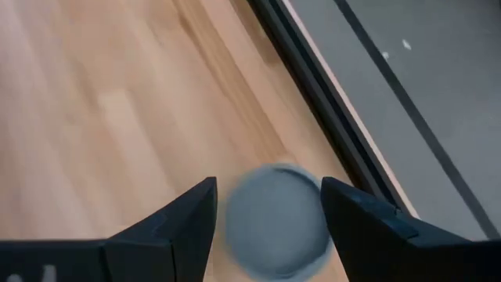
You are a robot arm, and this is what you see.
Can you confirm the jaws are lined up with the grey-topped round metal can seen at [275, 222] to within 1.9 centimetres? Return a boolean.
false
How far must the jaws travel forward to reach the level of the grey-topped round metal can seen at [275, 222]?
The remaining forward travel before the fingers are even with the grey-topped round metal can seen at [275, 222] is 26 millimetres.
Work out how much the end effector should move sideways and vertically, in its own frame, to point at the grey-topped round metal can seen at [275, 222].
The alignment correction needed for the grey-topped round metal can seen at [275, 222] in the gripper's frame is 5 millimetres to the right and 40 millimetres down.
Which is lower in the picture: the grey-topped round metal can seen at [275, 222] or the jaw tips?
In the picture, the grey-topped round metal can seen at [275, 222] appears lower than the jaw tips.
